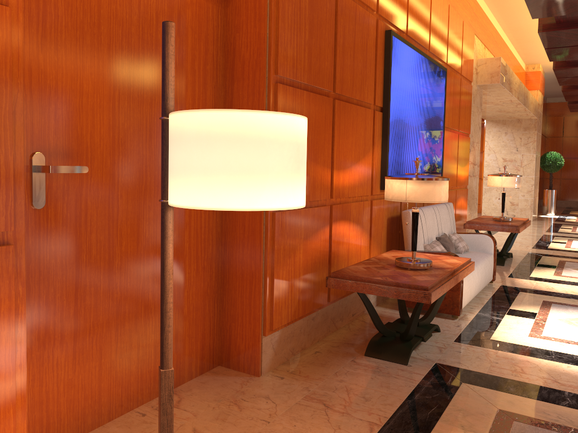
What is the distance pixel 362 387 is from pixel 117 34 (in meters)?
2.42

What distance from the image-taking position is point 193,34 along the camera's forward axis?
2.95 meters

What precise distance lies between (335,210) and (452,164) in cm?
368

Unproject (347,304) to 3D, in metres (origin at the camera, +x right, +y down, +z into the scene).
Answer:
(0.50, 0.92, 4.26)

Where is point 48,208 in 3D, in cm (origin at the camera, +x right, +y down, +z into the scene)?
(-107, 5, 222)

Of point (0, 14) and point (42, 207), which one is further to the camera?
point (42, 207)

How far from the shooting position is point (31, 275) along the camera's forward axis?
2.17 meters

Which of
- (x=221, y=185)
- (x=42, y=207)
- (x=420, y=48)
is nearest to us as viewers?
(x=221, y=185)

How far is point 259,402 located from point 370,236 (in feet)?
6.85

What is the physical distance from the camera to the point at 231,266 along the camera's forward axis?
3.23 meters

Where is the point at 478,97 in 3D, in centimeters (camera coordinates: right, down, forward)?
(318, -167, 840)

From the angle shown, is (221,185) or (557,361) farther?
(557,361)

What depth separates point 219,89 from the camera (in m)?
3.18

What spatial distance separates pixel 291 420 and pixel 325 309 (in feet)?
4.40

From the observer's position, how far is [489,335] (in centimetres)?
404

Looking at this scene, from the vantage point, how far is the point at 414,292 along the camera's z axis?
3107 mm

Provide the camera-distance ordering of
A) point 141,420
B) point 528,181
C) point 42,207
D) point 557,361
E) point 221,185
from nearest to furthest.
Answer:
point 221,185
point 42,207
point 141,420
point 557,361
point 528,181

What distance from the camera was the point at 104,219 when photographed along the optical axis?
2.48m

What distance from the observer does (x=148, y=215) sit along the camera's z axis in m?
2.72

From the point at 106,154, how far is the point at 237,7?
4.29ft

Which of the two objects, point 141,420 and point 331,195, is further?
point 331,195

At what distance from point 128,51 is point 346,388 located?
7.47ft

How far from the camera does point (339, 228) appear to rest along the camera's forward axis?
3925mm
